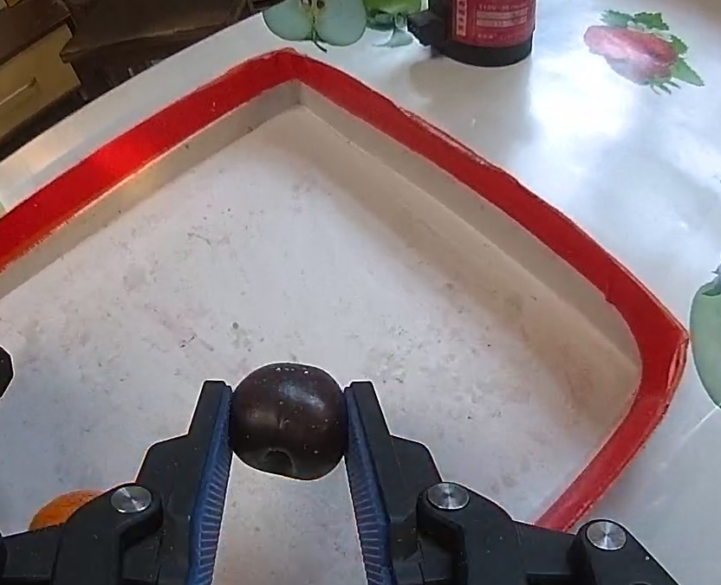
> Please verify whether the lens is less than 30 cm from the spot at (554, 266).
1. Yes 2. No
1
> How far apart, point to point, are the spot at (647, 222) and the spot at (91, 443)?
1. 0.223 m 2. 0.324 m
1
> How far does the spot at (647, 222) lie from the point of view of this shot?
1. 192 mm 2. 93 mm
1
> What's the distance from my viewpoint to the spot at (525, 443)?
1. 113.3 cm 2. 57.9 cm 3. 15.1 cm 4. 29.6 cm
3
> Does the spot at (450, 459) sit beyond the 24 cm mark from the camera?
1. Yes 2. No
2
